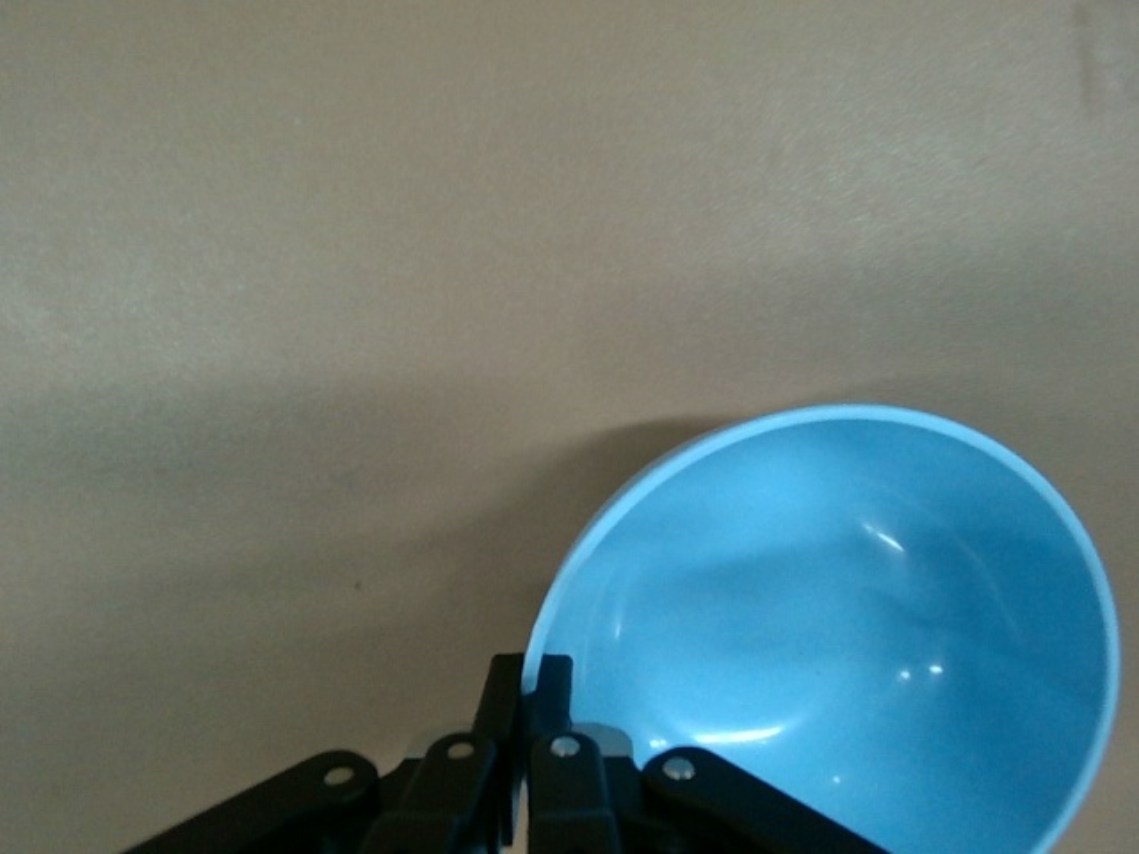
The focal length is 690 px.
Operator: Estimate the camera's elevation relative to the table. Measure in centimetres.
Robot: 19.0 centimeters
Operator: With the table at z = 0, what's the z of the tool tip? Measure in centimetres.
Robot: 3.8 centimeters
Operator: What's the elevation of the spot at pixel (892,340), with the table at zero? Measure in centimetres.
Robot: 0.0 centimeters
